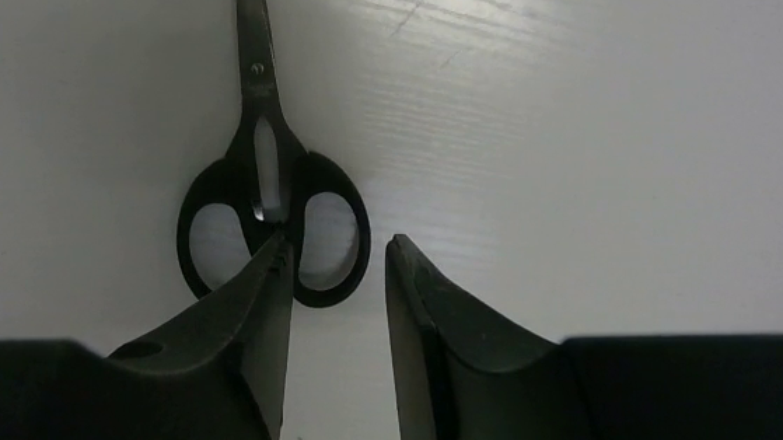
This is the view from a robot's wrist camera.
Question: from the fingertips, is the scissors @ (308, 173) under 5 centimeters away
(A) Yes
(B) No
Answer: A

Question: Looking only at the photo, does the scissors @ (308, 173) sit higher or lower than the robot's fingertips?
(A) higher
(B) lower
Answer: A

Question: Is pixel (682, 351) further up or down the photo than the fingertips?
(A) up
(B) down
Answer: B

